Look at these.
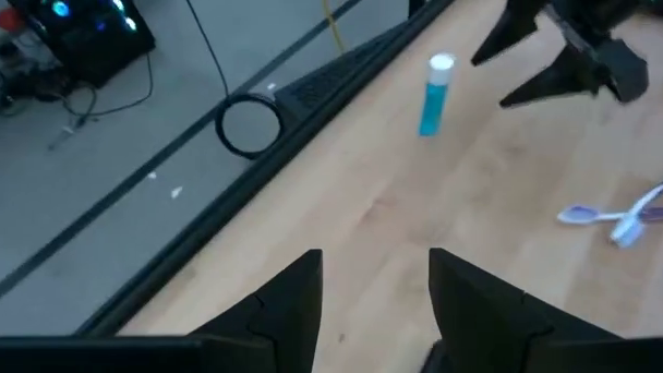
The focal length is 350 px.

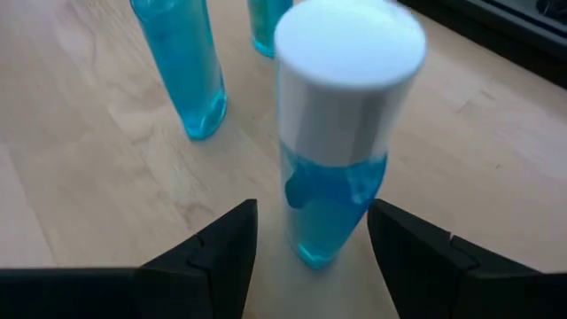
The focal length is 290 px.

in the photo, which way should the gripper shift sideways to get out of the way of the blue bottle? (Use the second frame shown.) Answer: right
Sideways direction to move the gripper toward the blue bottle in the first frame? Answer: right
